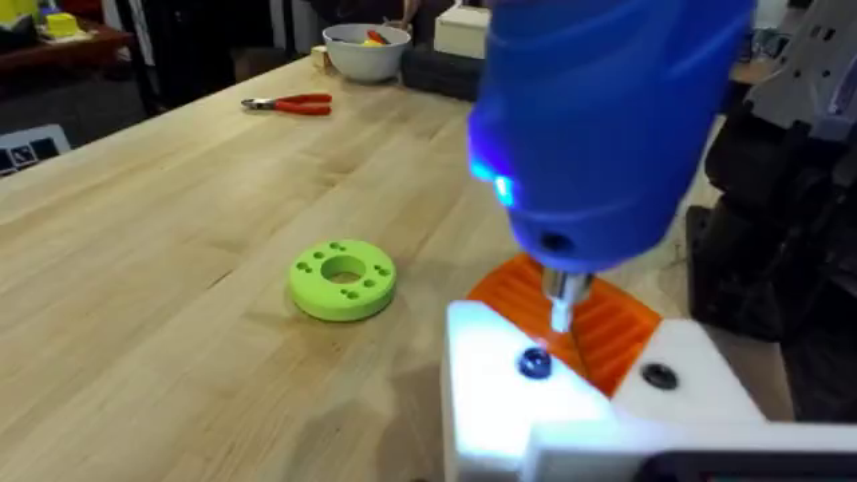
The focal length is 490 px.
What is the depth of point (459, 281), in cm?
43.9
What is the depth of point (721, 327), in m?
0.410
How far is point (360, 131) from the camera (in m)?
0.693
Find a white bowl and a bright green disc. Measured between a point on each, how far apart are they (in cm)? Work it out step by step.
White bowl: at (364, 54), depth ≈ 79.9 cm
Bright green disc: at (340, 279), depth ≈ 42.6 cm
Difference in the image plane ≈ 34.4 cm
Depth difference = 79.9 − 42.6 = 37.3 cm
Straight-line distance = √(difference in the image plane² + depth difference²) = √(34.4² + 37.3²) = 50.7 cm
